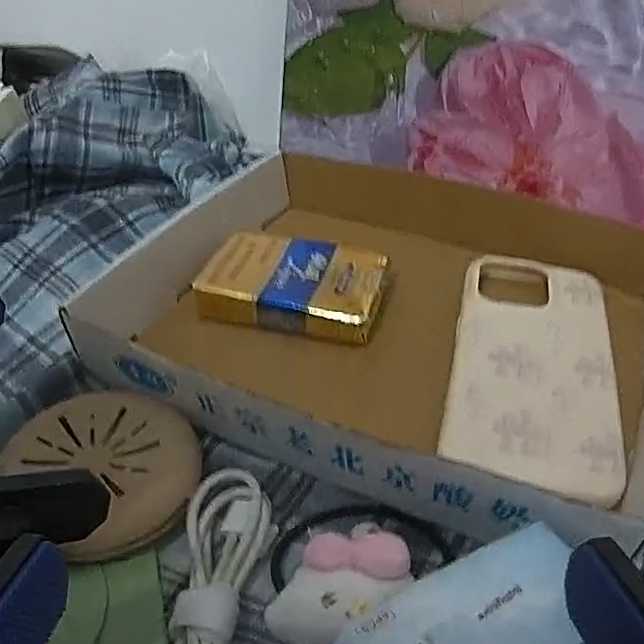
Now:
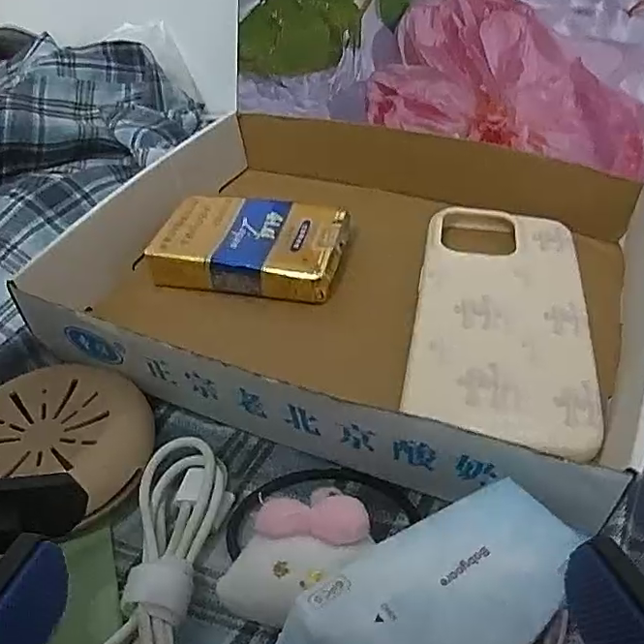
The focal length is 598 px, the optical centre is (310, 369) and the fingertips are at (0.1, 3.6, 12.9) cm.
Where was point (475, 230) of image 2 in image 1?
[510, 279]
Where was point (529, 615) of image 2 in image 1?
out of view
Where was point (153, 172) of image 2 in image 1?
[201, 208]
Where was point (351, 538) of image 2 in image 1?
[392, 573]
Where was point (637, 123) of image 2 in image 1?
out of view
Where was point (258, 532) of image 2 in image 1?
[305, 563]
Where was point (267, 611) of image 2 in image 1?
[312, 638]
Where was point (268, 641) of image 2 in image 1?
out of view
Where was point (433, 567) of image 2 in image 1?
[470, 602]
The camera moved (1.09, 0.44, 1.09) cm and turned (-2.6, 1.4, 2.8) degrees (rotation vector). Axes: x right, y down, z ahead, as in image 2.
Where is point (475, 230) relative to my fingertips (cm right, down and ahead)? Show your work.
Match in image 1: (510, 279)
Lens distortion: too large to triangulate
Depth by eye ≈ 26.9 cm
Right of the camera ≈ 7.8 cm
Down from the camera ≈ -6.6 cm
From the fingertips = (right, down, depth) - fingertips = (7.8, -6.6, 26.9) - (0.1, 3.6, 12.9) = (7.7, -10.2, 14.0) cm
Between the fingers? no
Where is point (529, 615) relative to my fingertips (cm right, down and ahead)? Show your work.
Match in image 1: out of view, so can't triangulate
Depth by eye ≈ 12.1 cm
Right of the camera ≈ 5.0 cm
Down from the camera ≈ 5.6 cm
From the fingertips = (right, down, depth) - fingertips = (5.0, 5.6, 12.1) - (0.1, 3.6, 12.9) = (4.9, 2.0, -0.8) cm
Between the fingers? maybe
